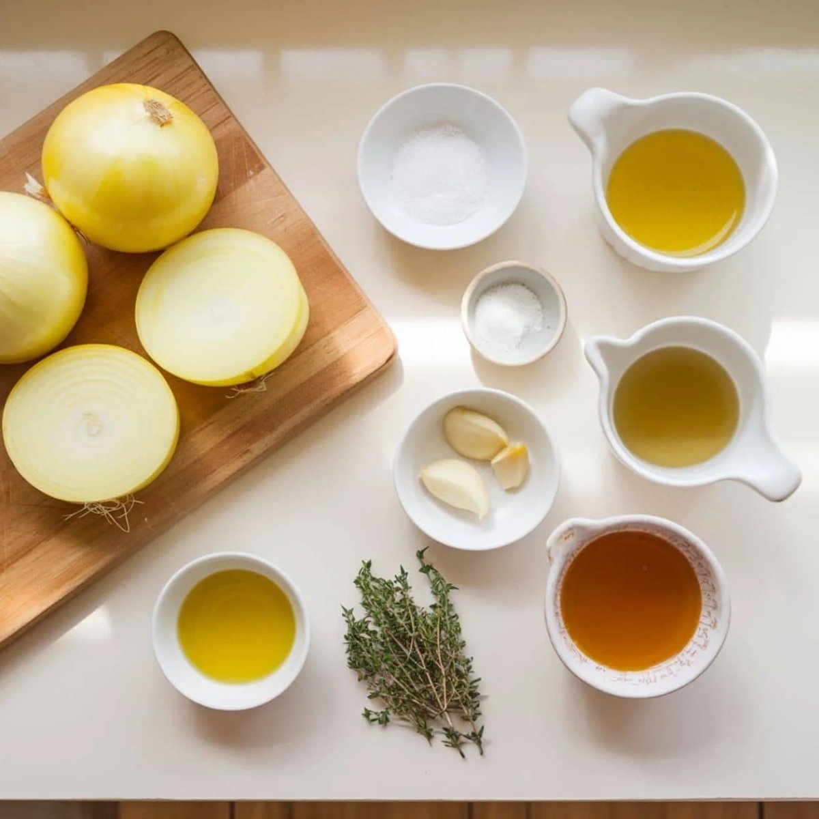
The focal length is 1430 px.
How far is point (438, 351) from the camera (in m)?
0.715
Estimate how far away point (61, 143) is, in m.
0.657
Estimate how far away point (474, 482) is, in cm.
69.6
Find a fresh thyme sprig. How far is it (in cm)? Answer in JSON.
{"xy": [413, 658], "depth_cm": 68.5}
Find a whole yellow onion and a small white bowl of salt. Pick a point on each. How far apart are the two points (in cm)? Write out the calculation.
Whole yellow onion: at (130, 166), depth ≈ 64.8 cm
Small white bowl of salt: at (441, 166), depth ≈ 71.1 cm
Offset across the image ≈ 14.4 cm
Depth offset = 71.1 - 64.8 = 6.3 cm
Total distance = √(offset across the image² + depth offset²) = √(14.4² + 6.3²) = 15.7 cm
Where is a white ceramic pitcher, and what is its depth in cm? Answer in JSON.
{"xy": [753, 406], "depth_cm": 67.3}
